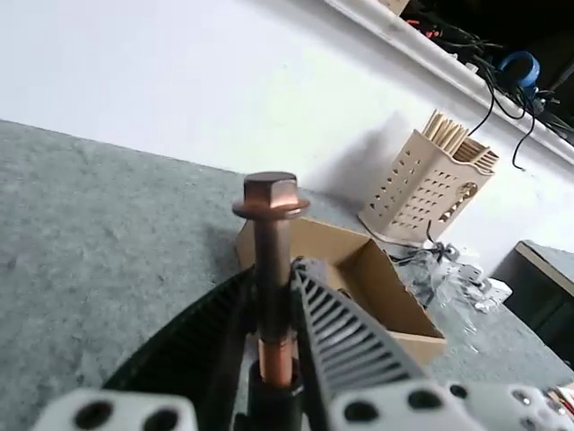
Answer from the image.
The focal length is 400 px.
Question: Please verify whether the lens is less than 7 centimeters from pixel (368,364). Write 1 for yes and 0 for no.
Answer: 0

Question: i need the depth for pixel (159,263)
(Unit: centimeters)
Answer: 32.6 centimeters.

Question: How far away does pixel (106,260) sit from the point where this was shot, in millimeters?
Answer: 301 millimeters.

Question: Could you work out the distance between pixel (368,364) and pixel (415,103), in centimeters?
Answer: 62.4 centimeters.

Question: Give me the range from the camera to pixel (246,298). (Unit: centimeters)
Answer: 11.0 centimeters.

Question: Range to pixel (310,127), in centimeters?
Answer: 57.2 centimeters.

